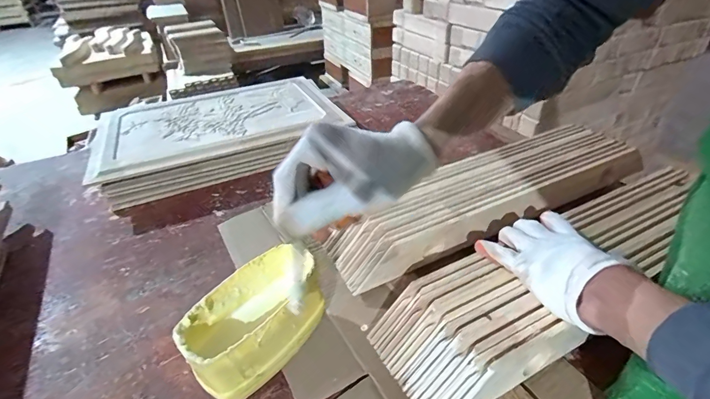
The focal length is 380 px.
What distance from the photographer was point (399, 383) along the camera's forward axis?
366 mm

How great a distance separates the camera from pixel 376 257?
0.46 meters

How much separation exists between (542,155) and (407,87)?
1.795ft

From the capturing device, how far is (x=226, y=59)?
2422 mm

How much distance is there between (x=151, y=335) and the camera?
0.44 m

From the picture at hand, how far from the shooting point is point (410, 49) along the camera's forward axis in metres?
1.82

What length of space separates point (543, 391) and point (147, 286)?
494 mm

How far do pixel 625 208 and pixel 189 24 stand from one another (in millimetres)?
2567

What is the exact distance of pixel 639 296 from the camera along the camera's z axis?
0.895 ft

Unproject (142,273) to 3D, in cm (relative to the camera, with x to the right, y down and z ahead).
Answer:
(-29.7, 10.3, 52.8)

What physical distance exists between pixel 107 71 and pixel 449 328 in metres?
2.65

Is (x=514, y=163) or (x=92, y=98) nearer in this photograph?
(x=514, y=163)

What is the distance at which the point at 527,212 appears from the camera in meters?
0.56

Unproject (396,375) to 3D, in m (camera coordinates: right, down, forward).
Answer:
(0.041, 0.175, 0.373)

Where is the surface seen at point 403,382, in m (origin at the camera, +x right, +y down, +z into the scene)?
(0.047, 0.178, 0.364)

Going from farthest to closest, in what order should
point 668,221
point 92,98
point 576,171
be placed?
1. point 92,98
2. point 576,171
3. point 668,221

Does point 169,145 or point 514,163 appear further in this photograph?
point 169,145

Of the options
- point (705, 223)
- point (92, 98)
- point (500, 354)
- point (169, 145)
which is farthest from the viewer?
point (92, 98)

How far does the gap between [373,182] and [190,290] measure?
352mm

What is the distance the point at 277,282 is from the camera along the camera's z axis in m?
0.42

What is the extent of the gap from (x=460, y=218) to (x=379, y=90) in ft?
2.27

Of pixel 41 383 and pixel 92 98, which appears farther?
pixel 92 98

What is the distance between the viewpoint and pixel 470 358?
335mm
